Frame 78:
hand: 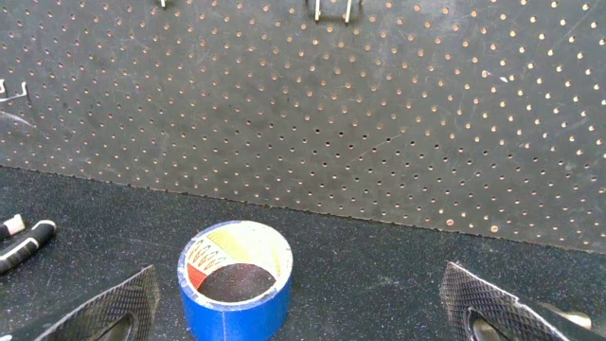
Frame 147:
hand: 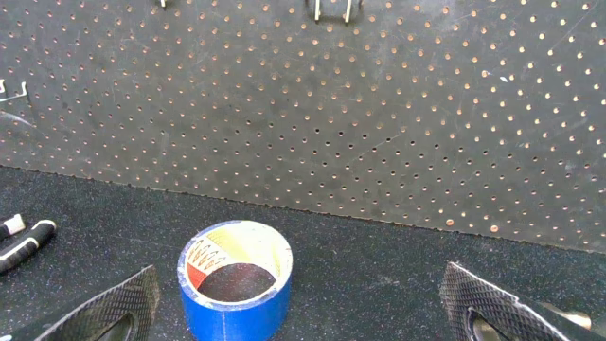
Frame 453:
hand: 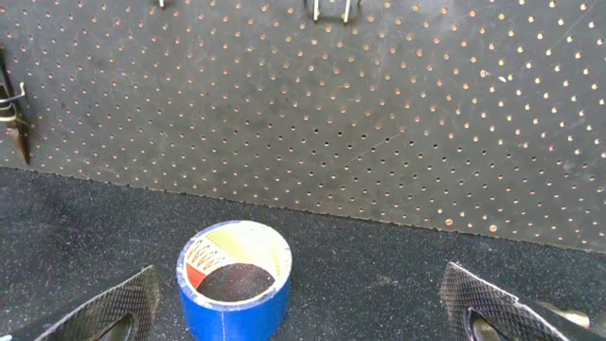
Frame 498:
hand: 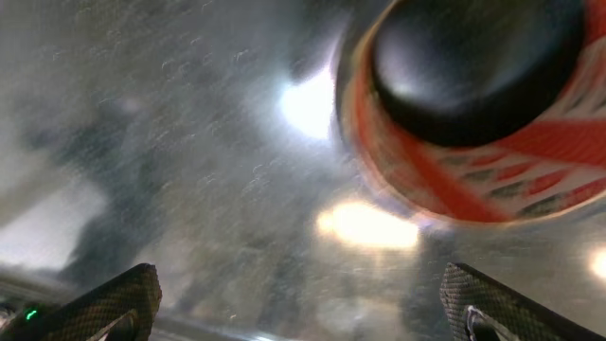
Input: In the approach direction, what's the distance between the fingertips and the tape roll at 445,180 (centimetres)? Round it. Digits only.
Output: 3
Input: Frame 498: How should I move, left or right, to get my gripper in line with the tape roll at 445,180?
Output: right
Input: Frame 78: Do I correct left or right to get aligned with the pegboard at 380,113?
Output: right
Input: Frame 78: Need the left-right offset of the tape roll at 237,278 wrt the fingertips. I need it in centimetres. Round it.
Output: 6 to the left
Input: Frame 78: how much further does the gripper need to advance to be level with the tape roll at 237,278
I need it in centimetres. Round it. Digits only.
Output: 13
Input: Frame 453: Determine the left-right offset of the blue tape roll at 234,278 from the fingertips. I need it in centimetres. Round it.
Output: 7 to the left
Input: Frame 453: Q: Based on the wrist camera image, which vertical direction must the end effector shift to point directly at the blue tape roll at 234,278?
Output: down
